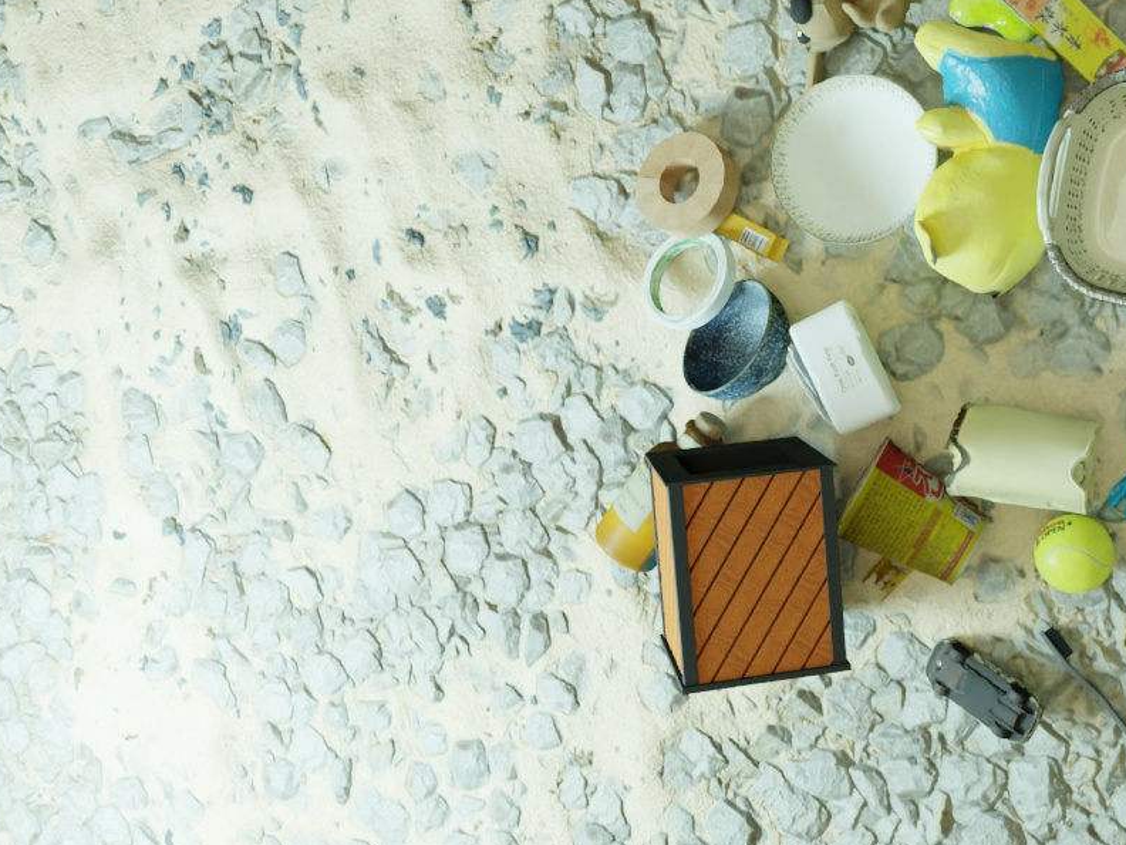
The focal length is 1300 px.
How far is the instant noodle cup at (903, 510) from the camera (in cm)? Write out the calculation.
Endpoints: (858, 483), (972, 550)
Real size: about 11.4 cm
Apparent size = sqrt((972 - 858)^2 + (550 - 483)^2) = 132 px
Depth = focal length * real size / apparent size = 1300 * 11.4 / 132 = 112.3 cm
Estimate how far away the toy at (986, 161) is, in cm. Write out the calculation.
Endpoints: (987, 31), (982, 293)
Real size: about 21.2 cm
Apparent size = sqrt((987 - 982)^2 + (293 - 31)^2) = 262 px
Depth = focal length * real size / apparent size = 1300 * 21.2 / 262 = 105.2 cm
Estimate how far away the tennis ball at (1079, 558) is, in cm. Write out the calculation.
Endpoints: (1033, 553), (1116, 553)
Real size: about 6.9 cm
Apparent size = 1116 - 1033 = 83 px
Depth = focal length * real size / apparent size = 1300 * 6.9 / 83 = 108.1 cm
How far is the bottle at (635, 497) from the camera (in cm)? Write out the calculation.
Endpoints: (704, 411), (620, 565)
Real size: about 16.1 cm
Apparent size = sqrt((704 - 620)^2 + (565 - 411)^2) = 175 px
Depth = focal length * real size / apparent size = 1300 * 16.1 / 175 = 119.6 cm
